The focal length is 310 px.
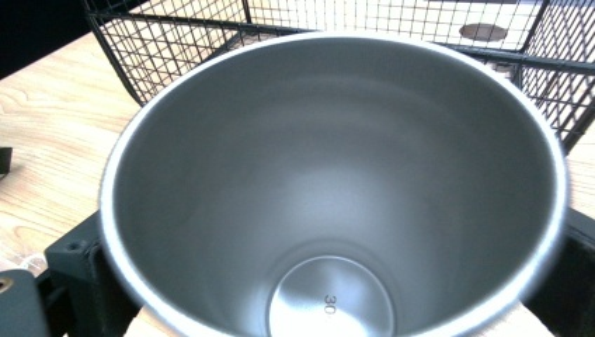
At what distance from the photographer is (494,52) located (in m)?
0.12

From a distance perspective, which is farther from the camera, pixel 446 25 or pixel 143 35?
pixel 143 35

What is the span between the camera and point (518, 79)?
0.27 m

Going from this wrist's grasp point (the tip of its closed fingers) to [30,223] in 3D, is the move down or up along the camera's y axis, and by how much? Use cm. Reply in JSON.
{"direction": "down", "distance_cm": 3.5}

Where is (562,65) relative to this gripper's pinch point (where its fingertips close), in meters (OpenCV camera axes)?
(0.094, -0.046, 0.005)

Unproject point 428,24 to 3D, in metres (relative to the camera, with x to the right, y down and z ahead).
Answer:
(0.163, -0.178, 0.376)

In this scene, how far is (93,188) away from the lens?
9.65 inches

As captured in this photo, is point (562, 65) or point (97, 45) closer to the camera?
point (562, 65)

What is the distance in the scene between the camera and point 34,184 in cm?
25.7

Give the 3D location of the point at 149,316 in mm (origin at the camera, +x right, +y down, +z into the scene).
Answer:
(-83, 83, 170)

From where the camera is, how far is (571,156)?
0.696 feet

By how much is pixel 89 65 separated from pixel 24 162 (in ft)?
0.59

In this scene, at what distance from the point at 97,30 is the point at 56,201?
0.463 ft

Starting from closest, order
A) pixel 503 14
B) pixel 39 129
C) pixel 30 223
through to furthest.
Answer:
pixel 30 223, pixel 39 129, pixel 503 14

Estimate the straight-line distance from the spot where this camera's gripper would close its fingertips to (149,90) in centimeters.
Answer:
27.7

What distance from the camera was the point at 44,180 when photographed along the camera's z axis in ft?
0.85

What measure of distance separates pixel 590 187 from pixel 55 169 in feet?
1.34

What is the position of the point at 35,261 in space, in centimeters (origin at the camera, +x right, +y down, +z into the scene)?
(-17.4, 6.2, 20.1)

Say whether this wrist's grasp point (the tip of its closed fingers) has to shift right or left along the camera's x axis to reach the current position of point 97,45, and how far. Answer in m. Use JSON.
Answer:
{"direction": "left", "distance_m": 0.300}

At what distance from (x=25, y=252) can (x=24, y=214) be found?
0.04 metres

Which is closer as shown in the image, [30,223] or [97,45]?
[30,223]

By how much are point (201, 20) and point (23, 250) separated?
201 mm

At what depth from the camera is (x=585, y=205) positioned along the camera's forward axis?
0.611ft

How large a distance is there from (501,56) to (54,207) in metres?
0.31

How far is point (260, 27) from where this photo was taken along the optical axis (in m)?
0.17

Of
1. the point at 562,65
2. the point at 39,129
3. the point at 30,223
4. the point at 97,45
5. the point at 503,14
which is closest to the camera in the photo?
the point at 562,65

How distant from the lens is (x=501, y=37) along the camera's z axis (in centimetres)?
33.3
